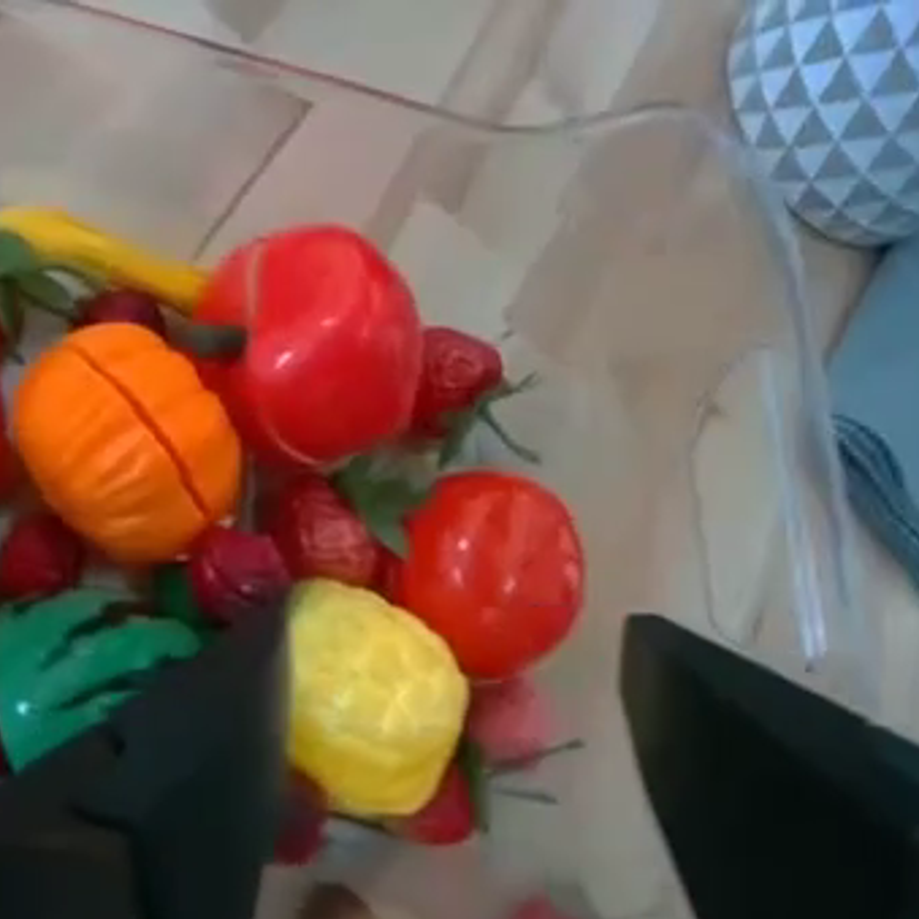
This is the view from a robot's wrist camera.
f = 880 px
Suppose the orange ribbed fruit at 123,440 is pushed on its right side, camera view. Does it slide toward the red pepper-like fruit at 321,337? no
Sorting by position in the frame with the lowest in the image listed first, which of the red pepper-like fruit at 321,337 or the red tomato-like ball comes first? the red tomato-like ball
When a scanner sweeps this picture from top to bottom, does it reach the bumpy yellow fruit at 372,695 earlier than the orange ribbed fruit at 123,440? no
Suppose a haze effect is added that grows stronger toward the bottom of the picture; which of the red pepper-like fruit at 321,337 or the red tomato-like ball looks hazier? the red tomato-like ball
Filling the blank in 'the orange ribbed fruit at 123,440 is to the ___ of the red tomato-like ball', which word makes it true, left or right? left
